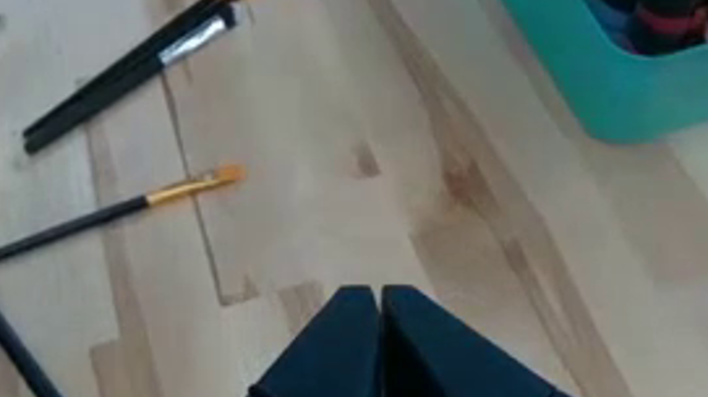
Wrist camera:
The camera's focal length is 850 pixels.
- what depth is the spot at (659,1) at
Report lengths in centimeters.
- About 39.1 cm from the camera.
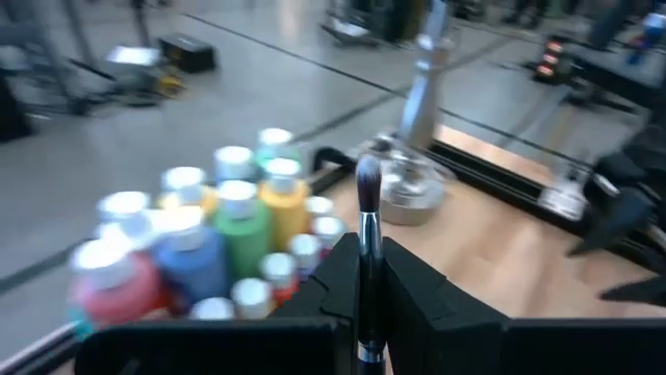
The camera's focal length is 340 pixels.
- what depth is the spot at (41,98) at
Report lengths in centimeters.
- About 229.2 cm from the camera.
